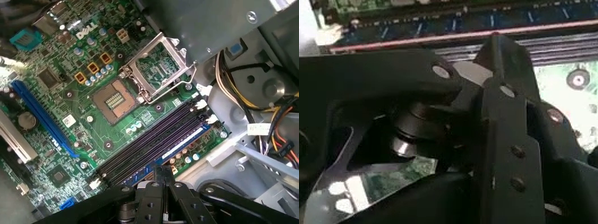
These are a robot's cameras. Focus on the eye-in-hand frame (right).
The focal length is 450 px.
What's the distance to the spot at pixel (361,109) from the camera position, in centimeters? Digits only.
9.5

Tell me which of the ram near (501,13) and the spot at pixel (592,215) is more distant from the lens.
ram near (501,13)

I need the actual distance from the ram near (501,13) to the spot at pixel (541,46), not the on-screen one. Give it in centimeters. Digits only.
3.2

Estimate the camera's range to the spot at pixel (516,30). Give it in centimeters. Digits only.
17.6

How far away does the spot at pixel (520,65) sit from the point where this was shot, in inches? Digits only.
5.6

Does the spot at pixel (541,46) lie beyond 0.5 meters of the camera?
No.

